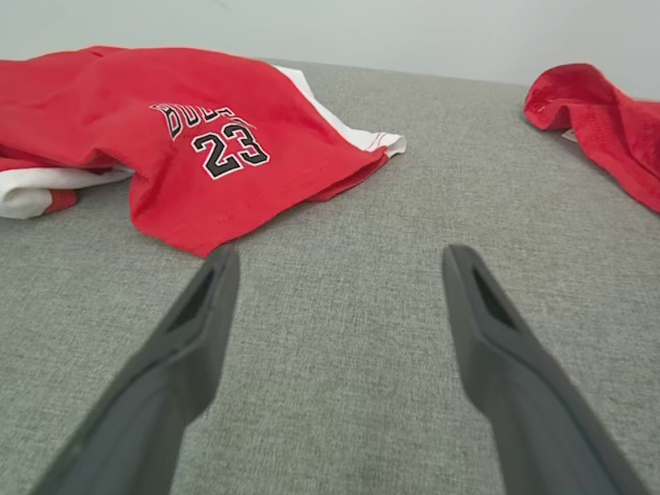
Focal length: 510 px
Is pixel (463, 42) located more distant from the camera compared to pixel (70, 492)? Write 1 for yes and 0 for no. 1
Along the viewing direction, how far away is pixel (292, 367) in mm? 185
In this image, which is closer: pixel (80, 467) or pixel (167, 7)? pixel (80, 467)
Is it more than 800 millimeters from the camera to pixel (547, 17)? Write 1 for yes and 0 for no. 0
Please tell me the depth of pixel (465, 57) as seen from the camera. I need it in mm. 578
